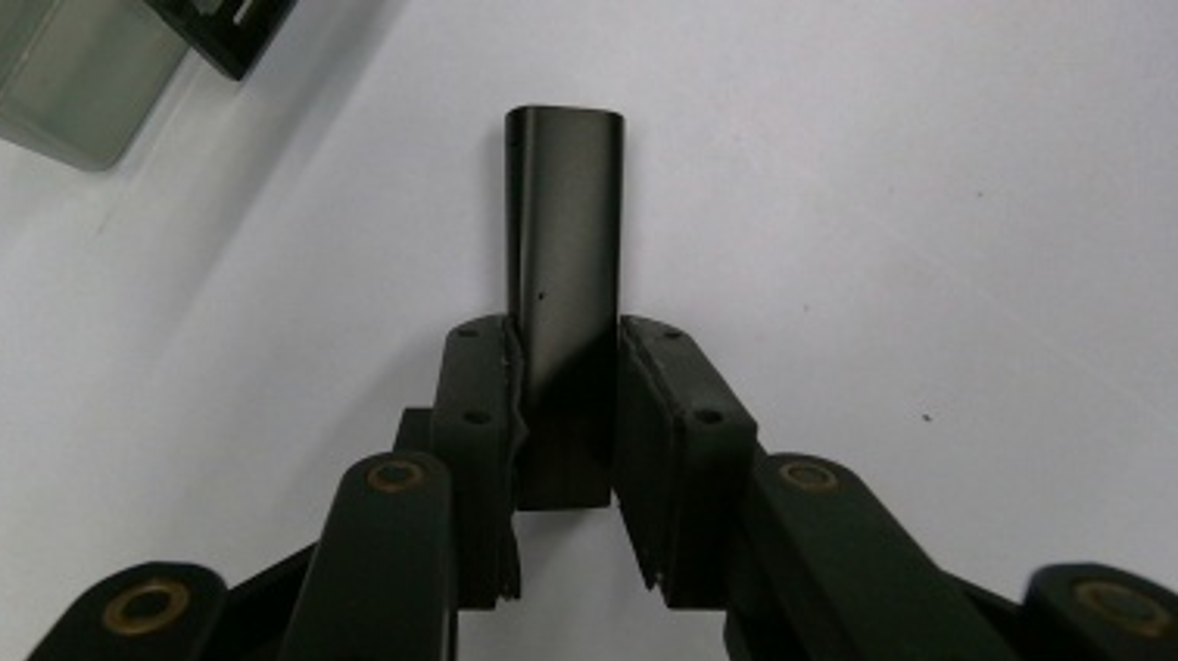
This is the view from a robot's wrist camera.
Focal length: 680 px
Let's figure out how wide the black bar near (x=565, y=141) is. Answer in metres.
approximately 0.015 m
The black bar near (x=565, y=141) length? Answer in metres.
approximately 0.055 m
